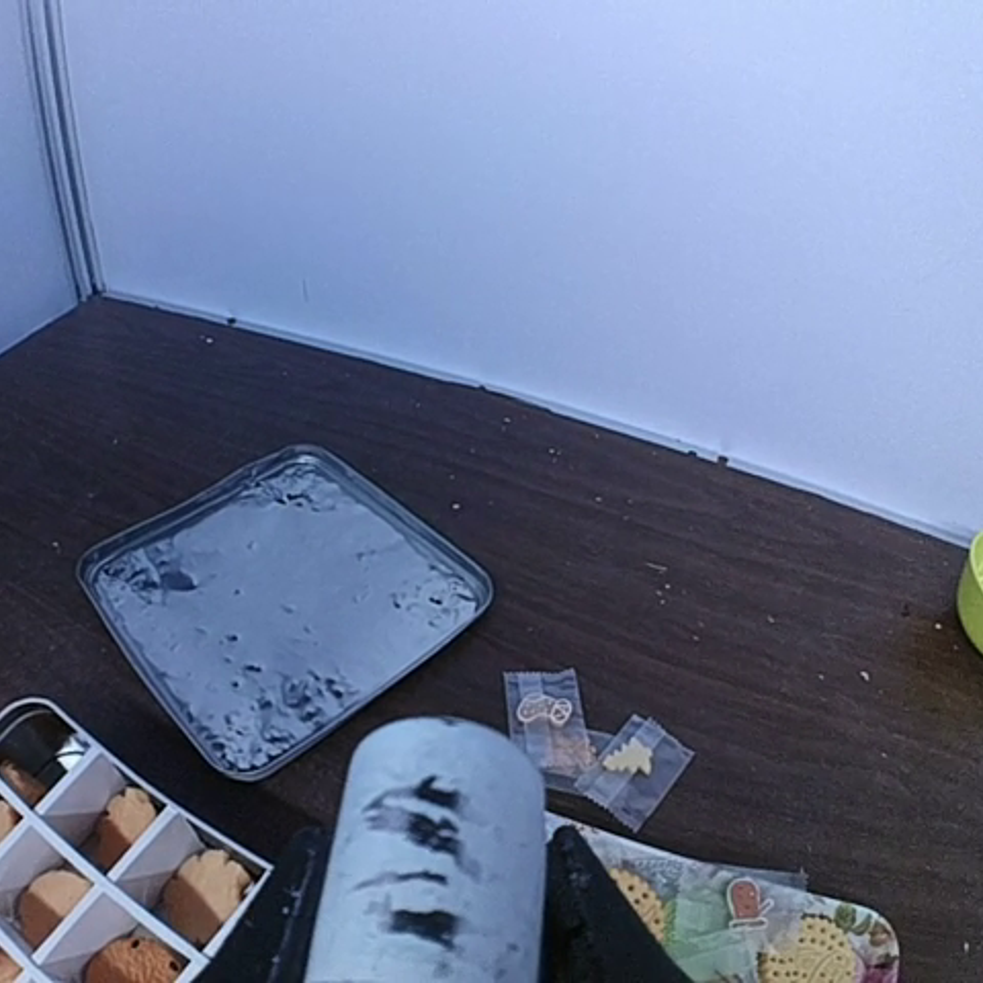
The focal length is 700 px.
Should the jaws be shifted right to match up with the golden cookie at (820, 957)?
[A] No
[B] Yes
[B]
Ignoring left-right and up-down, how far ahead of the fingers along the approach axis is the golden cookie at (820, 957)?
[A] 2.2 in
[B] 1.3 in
[A]
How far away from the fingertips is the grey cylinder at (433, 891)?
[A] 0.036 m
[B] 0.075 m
[A]
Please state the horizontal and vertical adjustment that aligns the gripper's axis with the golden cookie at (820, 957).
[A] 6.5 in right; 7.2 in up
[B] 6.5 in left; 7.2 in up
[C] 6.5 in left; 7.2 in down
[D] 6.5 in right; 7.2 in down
[D]
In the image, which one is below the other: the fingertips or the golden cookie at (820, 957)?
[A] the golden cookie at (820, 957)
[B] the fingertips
[A]
